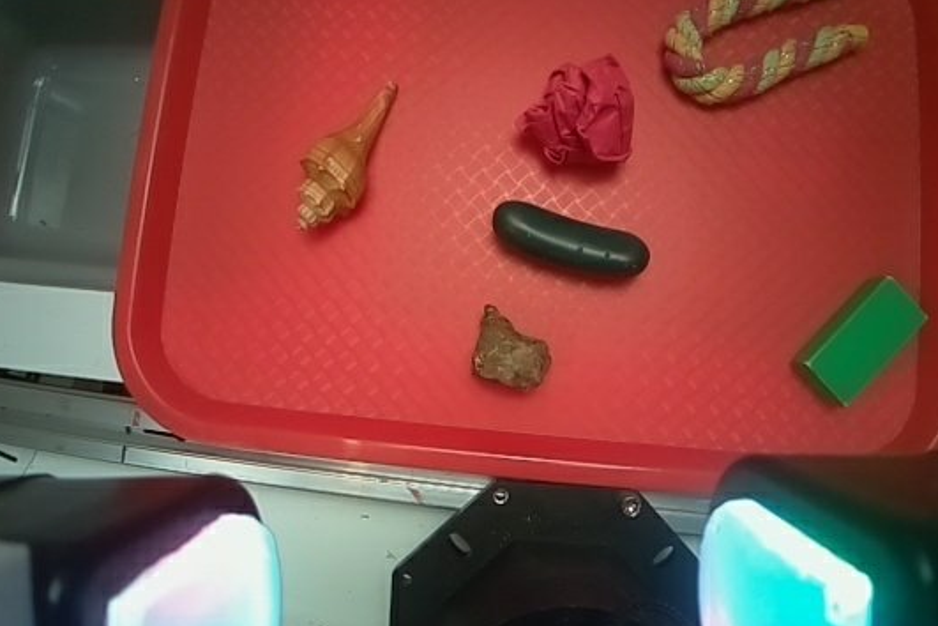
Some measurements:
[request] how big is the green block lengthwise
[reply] 6.4 cm
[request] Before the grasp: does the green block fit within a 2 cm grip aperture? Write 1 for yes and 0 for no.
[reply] 0
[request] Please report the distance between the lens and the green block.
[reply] 26.9 cm
